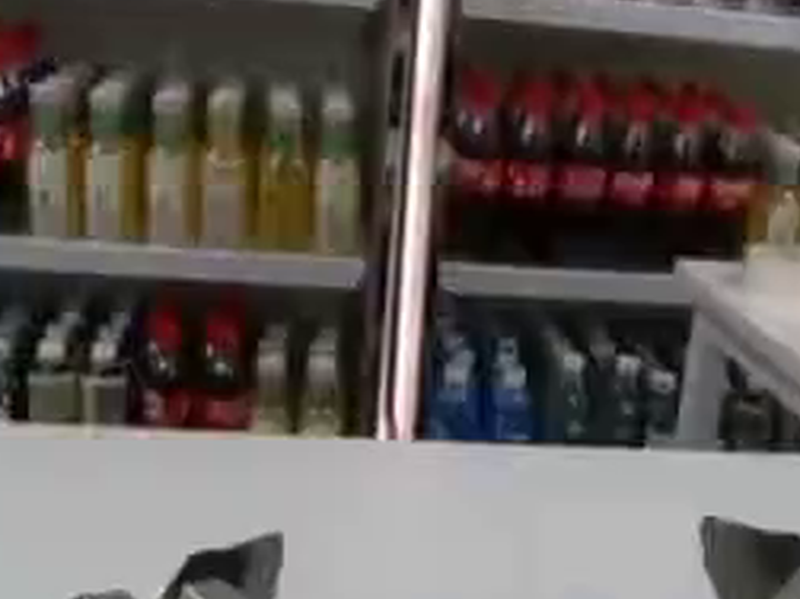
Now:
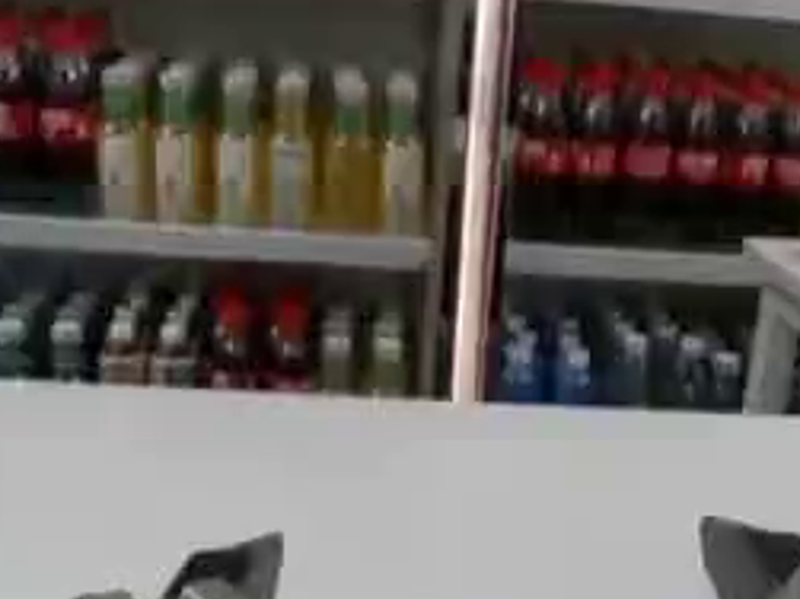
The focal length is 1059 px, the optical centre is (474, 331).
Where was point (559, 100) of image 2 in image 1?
[495, 120]
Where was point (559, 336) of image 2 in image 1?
[497, 355]
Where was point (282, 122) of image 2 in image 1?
[214, 140]
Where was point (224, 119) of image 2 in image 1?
[156, 136]
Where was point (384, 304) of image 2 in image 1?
[321, 321]
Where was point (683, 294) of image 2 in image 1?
[619, 313]
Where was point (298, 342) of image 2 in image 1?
[232, 361]
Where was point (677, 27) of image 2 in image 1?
[612, 47]
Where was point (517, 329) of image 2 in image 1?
[455, 348]
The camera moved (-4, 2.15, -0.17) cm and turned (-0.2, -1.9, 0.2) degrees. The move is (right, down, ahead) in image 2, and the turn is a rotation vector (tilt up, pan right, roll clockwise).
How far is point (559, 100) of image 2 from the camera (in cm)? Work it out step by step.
In image 1: (495, 120)
Lens distortion: small
Without the rotation = (495, 120) rotated by (0.2, 1.9, -0.2) degrees = (529, 116)
Shift in x = 529 − 559 = -30 px
Pixels from centre = 529 − 474 = 55 px
Depth = (focal length × move right − pixels from centre × move ahead) ÷ shift = (1059 × (-4) − 55 × (-0.17)) ÷ (-30) = (-4236 − (-9.35)) ÷ (-30) = -4226.65 ÷ (-30) = 140.9 cm
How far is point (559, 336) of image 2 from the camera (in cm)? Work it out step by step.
In image 1: (497, 355)
Lens distortion: small
Without the rotation = (497, 355) rotated by (0.2, 1.9, -0.2) degrees = (532, 351)
Shift in x = 532 − 559 = -27 px
Pixels from centre = 532 − 474 = 58 px
Depth = (focal length × move right − pixels from centre × move ahead) ÷ shift = (1059 × (-4) − 58 × (-0.17)) ÷ (-27) = (-4236 − (-9.86)) ÷ (-27) = -4226.14 ÷ (-27) = 156.5 cm
